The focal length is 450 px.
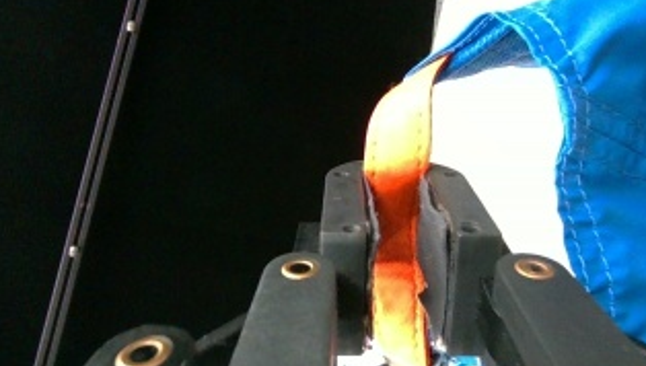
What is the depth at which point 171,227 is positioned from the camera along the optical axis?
111.8 centimetres

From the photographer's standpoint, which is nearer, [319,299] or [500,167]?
[319,299]

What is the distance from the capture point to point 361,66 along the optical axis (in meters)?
1.317

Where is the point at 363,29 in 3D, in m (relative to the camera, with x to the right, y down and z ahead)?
(0.122, -0.458, 1.316)

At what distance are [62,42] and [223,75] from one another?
34.7 cm

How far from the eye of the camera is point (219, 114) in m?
1.147

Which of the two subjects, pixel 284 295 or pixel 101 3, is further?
pixel 101 3

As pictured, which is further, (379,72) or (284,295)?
(379,72)

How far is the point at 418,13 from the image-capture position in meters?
1.413

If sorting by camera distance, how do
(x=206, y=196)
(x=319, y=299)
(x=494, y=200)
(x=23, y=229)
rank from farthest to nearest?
(x=206, y=196)
(x=23, y=229)
(x=494, y=200)
(x=319, y=299)

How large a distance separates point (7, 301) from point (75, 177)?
288mm

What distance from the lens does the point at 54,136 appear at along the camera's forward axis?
3.271 feet

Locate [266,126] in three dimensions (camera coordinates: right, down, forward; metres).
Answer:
(-0.148, -0.152, 1.202)

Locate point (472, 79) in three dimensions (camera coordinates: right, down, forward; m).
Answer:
(0.189, -0.131, 0.548)

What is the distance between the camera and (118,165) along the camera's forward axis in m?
1.054

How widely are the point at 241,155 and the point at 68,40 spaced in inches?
17.91

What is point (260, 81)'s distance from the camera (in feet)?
3.890

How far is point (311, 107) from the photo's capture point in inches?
49.40

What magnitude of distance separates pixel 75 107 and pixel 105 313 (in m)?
0.473

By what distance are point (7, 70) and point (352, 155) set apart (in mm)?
841

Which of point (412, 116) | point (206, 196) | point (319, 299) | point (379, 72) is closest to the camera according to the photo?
point (319, 299)

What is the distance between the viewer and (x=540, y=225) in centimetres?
42.3

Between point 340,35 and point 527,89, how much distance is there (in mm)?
895
